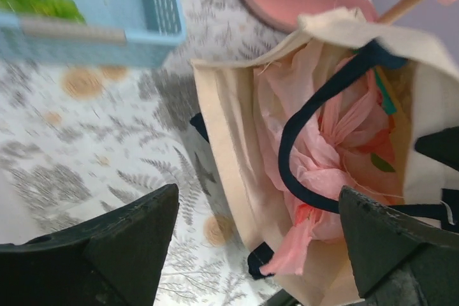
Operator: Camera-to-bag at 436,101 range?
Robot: 22.6 cm
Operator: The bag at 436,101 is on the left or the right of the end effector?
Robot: Right
